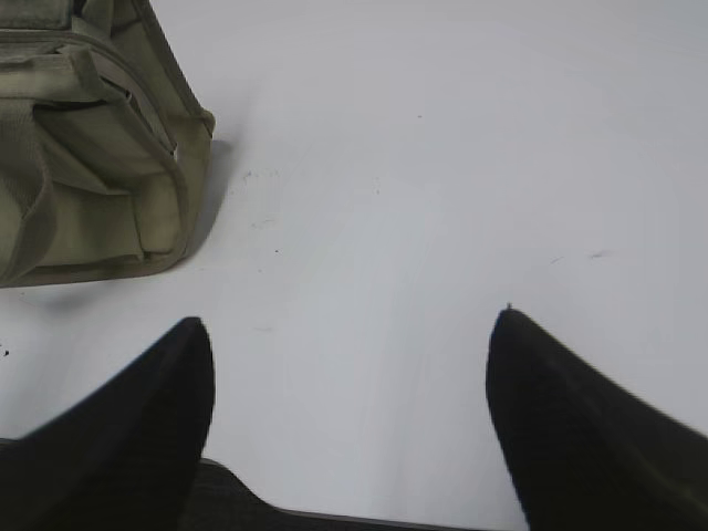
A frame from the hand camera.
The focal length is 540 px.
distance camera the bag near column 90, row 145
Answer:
around 14.0 inches
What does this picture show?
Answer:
A mostly bare, scuffed white surface with part of an olive-green fabric bag at the upper left and two dark gripper fingers at the bottom.
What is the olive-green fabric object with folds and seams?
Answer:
A bag
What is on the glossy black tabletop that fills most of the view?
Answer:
The surface is white, not black.
